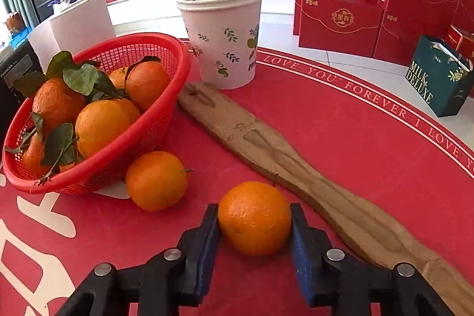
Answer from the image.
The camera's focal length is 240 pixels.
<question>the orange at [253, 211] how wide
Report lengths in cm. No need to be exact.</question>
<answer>3</answer>
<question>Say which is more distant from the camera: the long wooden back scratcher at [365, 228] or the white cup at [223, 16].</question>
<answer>white cup</answer>
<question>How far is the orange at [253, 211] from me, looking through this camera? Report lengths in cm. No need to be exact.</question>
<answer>10</answer>
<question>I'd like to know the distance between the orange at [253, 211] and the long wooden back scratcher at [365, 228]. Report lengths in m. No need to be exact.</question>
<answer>0.06</answer>
